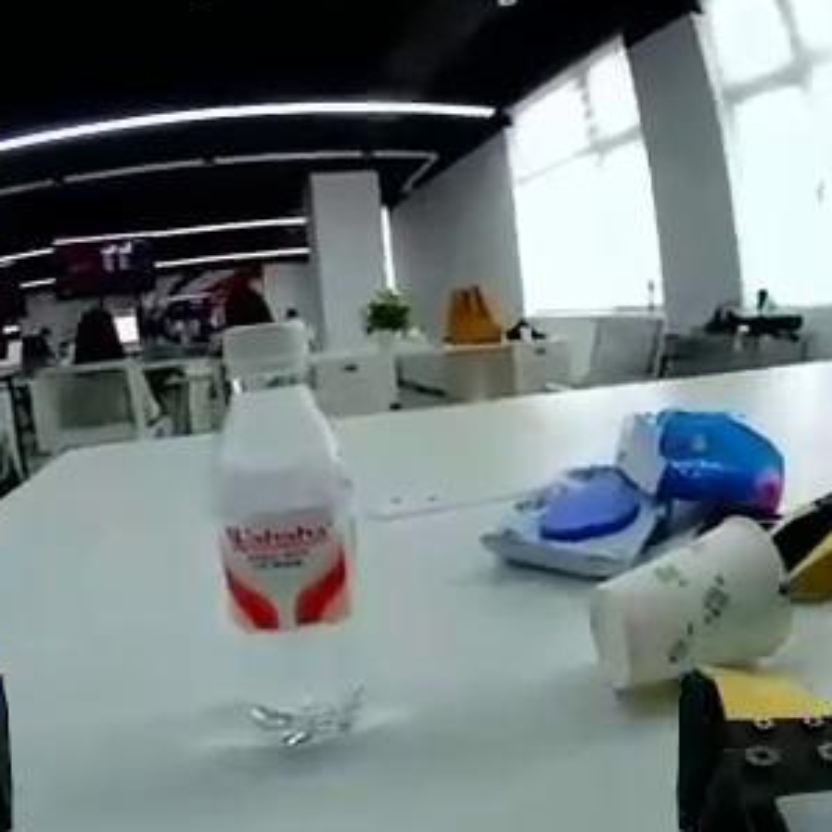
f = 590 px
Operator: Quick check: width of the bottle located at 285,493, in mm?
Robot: 49 mm
